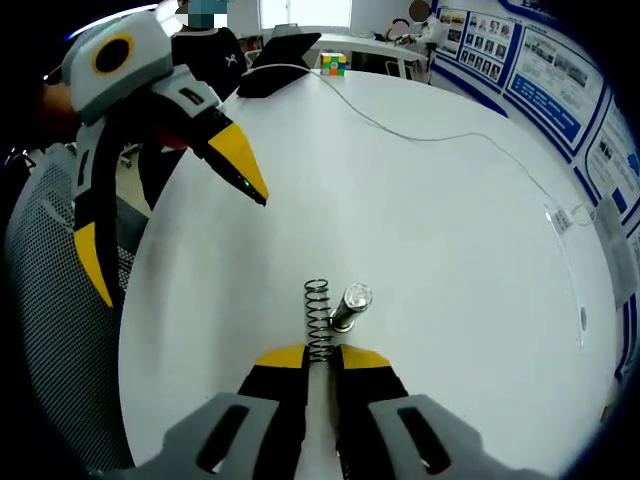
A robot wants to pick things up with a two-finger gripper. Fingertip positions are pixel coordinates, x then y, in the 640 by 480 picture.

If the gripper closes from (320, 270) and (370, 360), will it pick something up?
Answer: Yes

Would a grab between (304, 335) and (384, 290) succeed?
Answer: Yes

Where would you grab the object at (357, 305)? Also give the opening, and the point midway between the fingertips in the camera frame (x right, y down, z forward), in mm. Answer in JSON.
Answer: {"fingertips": [[318, 297], [372, 332]], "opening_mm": 34, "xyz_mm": [11, 35, 105]}

